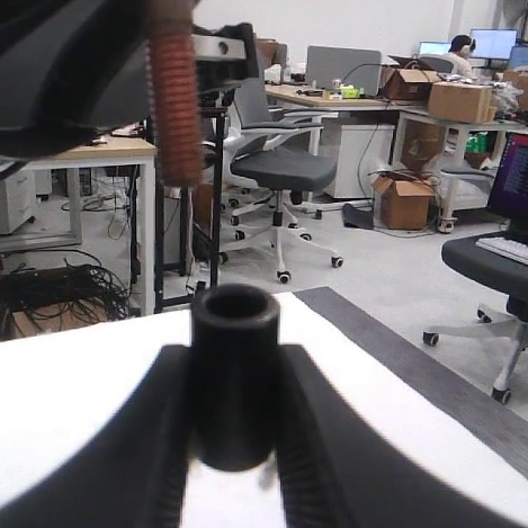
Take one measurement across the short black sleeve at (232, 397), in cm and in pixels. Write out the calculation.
Real span ~ 3.7 cm
Endpoints: (229, 471), (237, 284)
Span in the image = sqrt((237 - 229)**2 + (471 - 284)**2) = 187 px
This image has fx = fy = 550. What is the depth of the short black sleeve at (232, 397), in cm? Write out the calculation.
Depth = focal length * real span / span in the image = 550 * 3.7 / 187 = 10.9 cm
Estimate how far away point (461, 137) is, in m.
3.396
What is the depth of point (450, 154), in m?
3.553
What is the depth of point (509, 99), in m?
3.364
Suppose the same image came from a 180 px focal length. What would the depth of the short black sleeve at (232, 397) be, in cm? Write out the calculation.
Depth = focal length * real span / span in the image = 180 * 3.7 / 187 = 3.6 cm
